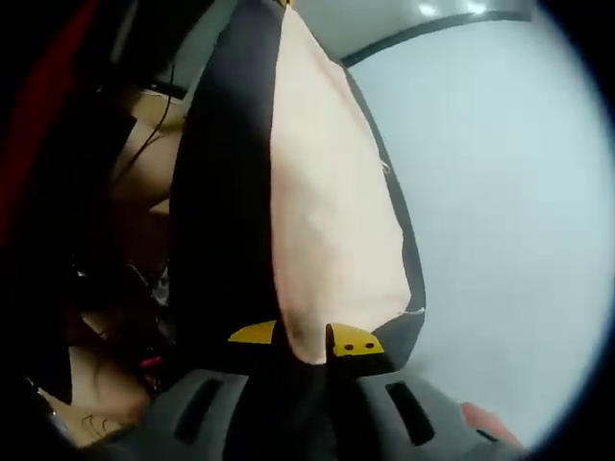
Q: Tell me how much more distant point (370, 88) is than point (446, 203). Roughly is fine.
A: Around 8 inches.
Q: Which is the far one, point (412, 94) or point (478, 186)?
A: Point (412, 94).
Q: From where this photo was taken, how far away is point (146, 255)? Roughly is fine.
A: Around 24 inches.
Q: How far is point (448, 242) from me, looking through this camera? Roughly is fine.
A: Around 22 inches.
